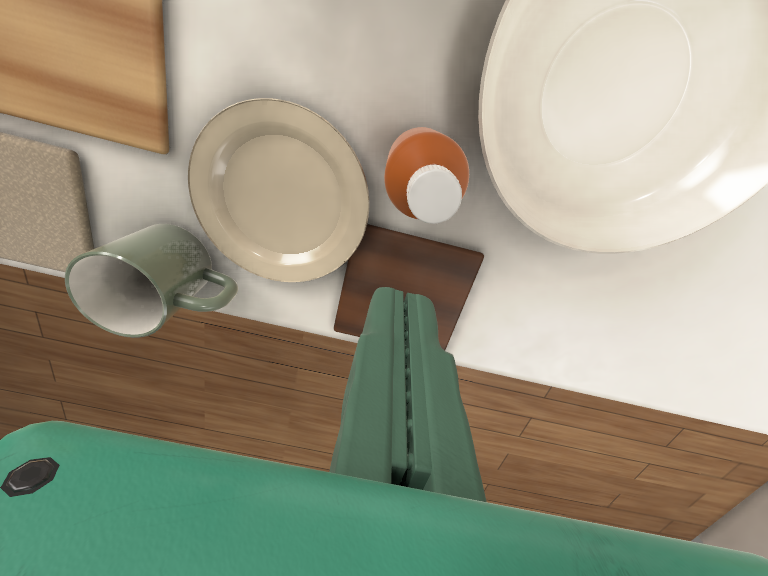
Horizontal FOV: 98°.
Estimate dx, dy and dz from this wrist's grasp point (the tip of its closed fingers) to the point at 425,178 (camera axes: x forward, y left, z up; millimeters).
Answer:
(9, -13, 52)

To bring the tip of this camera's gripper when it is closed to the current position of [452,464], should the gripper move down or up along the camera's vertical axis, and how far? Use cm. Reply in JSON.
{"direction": "down", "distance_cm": 3.2}

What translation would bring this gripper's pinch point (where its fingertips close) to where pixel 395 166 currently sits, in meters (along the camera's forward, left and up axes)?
(0.049, -0.001, 0.072)

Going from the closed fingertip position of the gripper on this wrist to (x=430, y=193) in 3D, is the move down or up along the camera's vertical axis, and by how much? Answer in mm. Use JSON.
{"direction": "up", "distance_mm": 46}

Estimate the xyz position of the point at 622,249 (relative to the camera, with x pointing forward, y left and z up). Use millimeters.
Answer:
(245, -174, 28)

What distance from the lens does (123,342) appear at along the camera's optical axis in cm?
131.9

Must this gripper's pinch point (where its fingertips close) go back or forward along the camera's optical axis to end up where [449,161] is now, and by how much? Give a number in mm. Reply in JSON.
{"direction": "forward", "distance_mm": 41}

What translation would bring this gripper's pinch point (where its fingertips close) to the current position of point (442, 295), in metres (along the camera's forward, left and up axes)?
(0.176, -0.050, -0.005)

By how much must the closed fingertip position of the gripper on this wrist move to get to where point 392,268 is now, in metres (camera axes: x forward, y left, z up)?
(0.165, -0.002, 0.020)

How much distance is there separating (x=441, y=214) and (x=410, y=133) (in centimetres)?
8.3

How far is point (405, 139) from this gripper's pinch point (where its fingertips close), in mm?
102

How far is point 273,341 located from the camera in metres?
1.289

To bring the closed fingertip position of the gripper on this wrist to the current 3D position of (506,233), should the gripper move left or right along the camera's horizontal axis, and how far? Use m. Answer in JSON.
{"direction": "right", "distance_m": 0.103}

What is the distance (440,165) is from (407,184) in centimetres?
1.9

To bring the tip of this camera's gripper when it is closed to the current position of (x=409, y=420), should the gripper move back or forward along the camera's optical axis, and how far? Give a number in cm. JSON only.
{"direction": "back", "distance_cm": 7.2}

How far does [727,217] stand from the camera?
11.25 inches

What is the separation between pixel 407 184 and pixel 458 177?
3.6cm

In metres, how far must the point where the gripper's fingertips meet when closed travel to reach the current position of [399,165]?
0.086

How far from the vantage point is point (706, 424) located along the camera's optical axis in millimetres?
1404

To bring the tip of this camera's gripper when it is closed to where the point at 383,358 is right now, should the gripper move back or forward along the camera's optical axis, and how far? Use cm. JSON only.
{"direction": "back", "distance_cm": 6.0}
